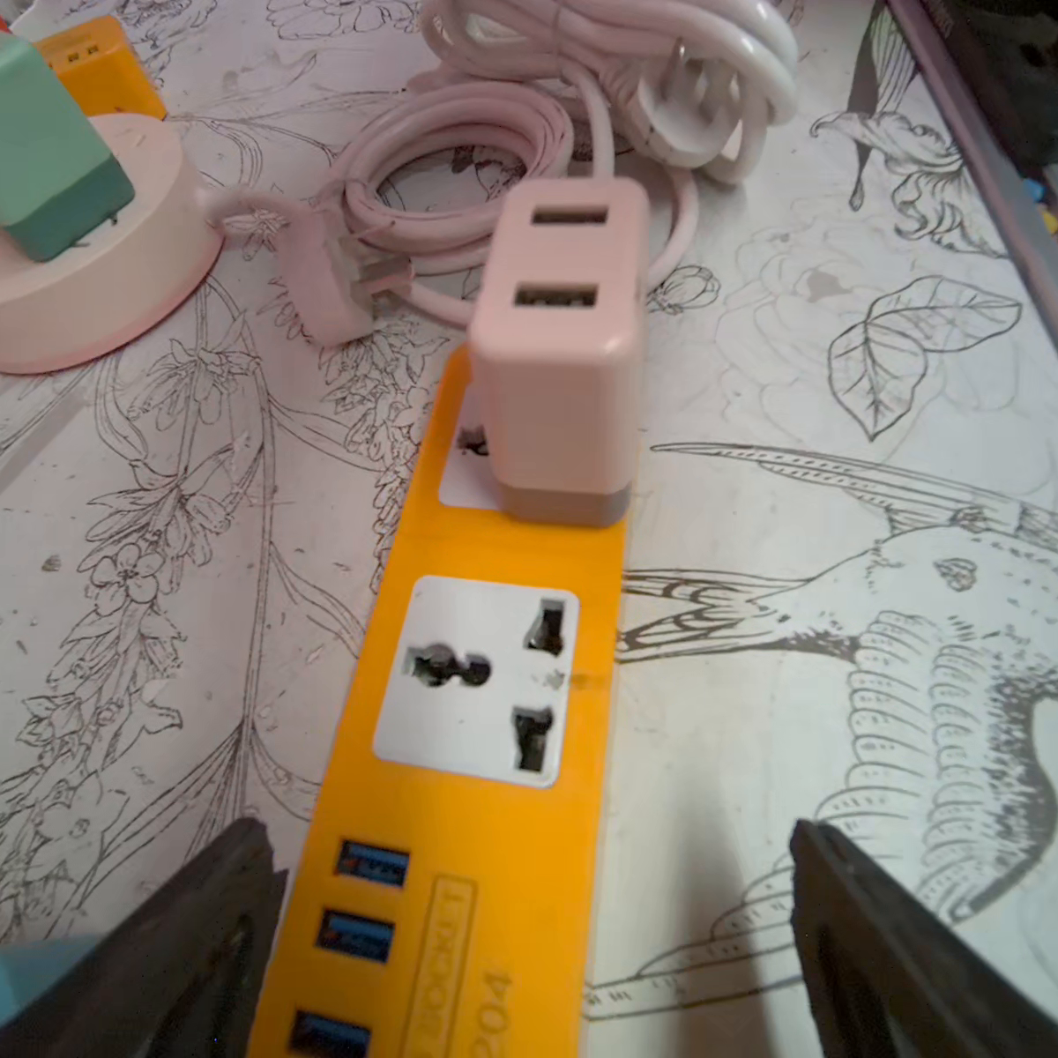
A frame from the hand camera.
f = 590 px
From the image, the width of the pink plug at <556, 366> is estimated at 3.3 centimetres.
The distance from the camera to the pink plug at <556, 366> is 10.9 centimetres.
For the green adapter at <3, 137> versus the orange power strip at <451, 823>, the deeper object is the green adapter.
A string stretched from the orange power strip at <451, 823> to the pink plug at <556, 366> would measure 8.4 centimetres.
